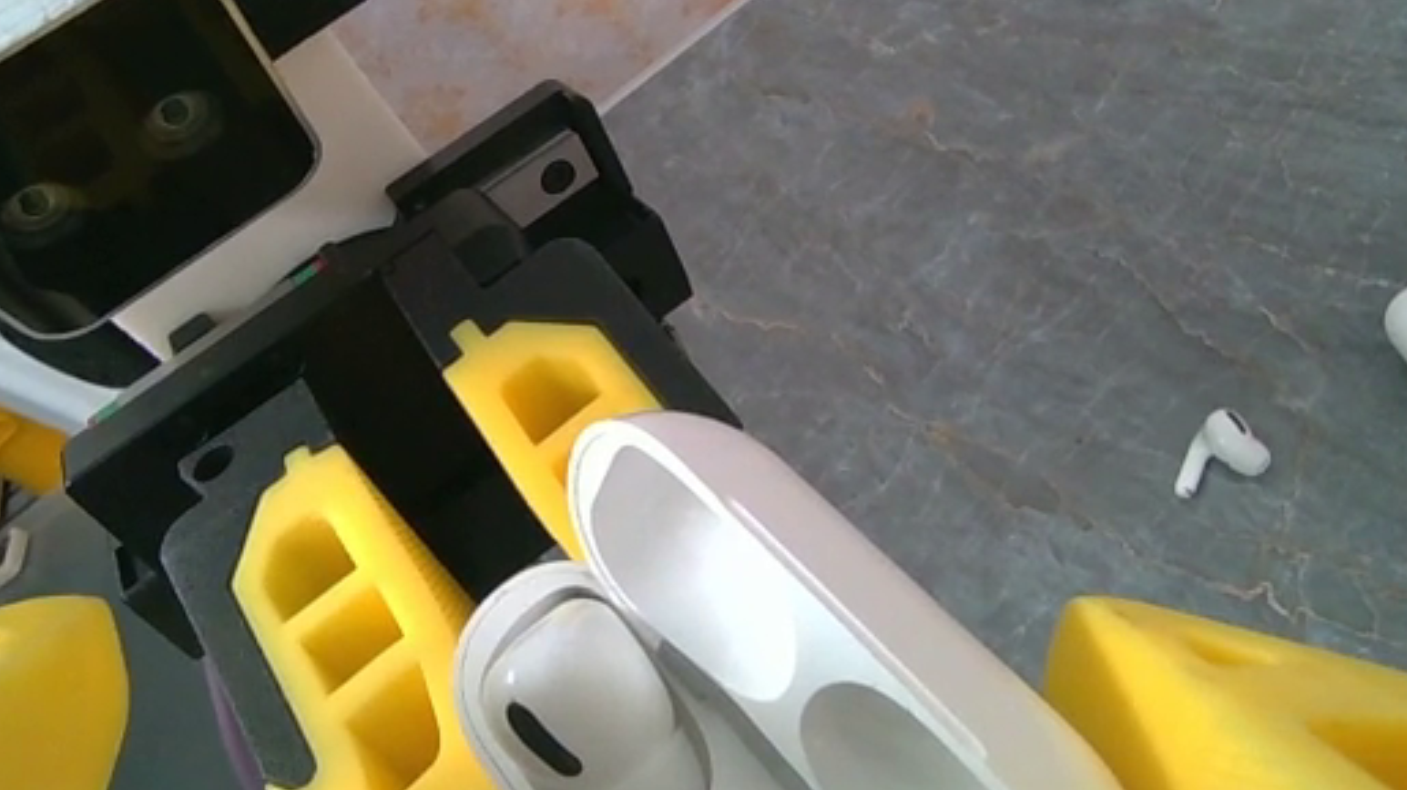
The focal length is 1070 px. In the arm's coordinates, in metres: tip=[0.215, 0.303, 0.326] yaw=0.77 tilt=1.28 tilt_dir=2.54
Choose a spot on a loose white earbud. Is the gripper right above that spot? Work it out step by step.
Loose white earbud: pixel (1219, 449)
Where the gripper would land: (601, 658)
Error right in the picture ≈ 0.061 m
Error up in the picture ≈ 0.159 m
Picture right, in the arm's axes = (cos(yaw), sin(yaw)) = (cos(0.77), sin(0.77)) = (0.718, 0.696)
Picture up, in the arm's axes = (-sin(yaw), cos(yaw)) = (-0.696, 0.718)
Move = error right × picture right + error up × picture up = 0.061 × (0.718, 0.696) + 0.159 × (-0.696, 0.718) = (-0.067, 0.157) m
Target = tip + move = (0.215, 0.303) + (-0.067, 0.157) = (0.148, 0.460) m
Distance to move = √((-0.067)² + 0.157²) = 0.171 m
Lined up (within 0.02 m)? 0.171 ≥ 0.02, so no
